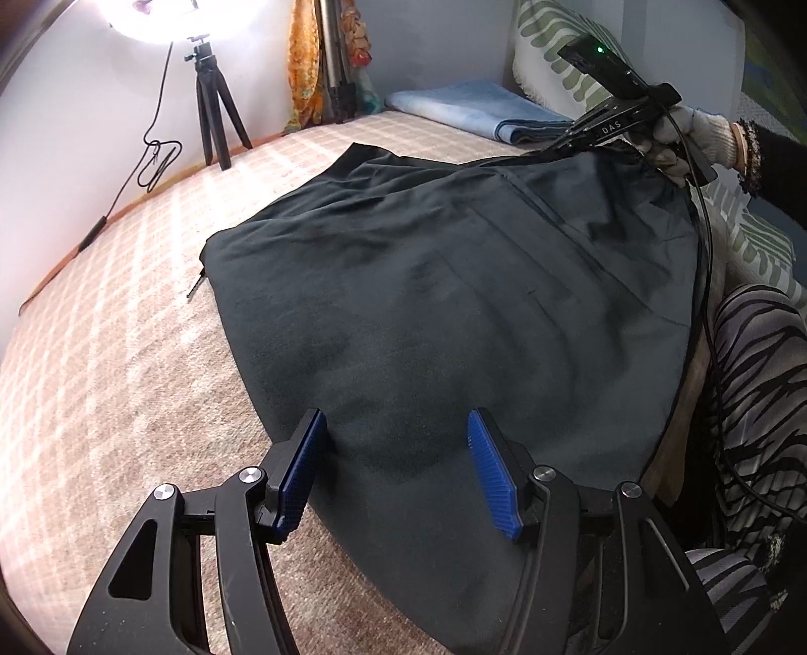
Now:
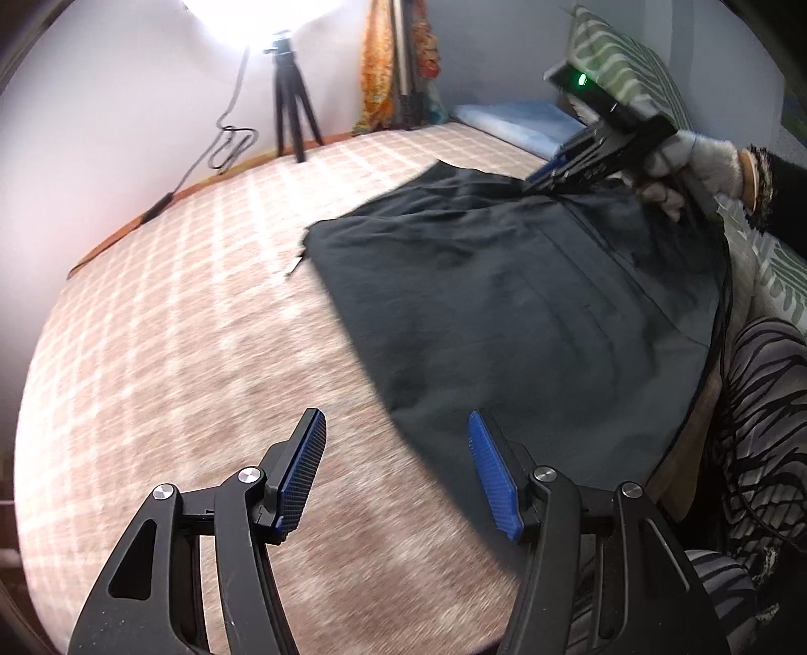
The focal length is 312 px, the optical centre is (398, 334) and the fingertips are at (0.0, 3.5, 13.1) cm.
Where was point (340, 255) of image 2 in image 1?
[235, 266]
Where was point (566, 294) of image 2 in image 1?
[504, 279]
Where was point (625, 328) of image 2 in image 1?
[581, 313]
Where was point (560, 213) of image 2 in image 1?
[497, 187]
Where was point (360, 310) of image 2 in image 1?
[250, 329]
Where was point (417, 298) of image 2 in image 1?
[316, 306]
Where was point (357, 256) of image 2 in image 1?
[253, 266]
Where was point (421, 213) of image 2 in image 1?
[329, 206]
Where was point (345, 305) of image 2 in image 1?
[233, 325]
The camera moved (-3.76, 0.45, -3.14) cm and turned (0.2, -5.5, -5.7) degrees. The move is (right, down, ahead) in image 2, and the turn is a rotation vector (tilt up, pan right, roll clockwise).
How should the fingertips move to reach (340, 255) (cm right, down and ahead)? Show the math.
Same point in image 1: (235, 266)
Lens distortion: too large to triangulate
Depth by eye ~ 20.7 cm
Right of the camera ~ -4.0 cm
Down from the camera ~ -5.4 cm
Offset = (right, down, depth) - fingertips = (-4.0, -5.4, 20.7) - (0.0, 3.5, 13.1) = (-4.0, -8.9, 7.6) cm
Between the fingers? no
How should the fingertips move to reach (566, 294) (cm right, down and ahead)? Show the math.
Same point in image 1: (504, 279)
Lens distortion: too large to triangulate
Depth by eye ~ 19.1 cm
Right of the camera ~ 11.5 cm
Down from the camera ~ -2.7 cm
Offset = (right, down, depth) - fingertips = (11.5, -2.7, 19.1) - (0.0, 3.5, 13.1) = (11.5, -6.2, 6.0) cm
Between the fingers? no
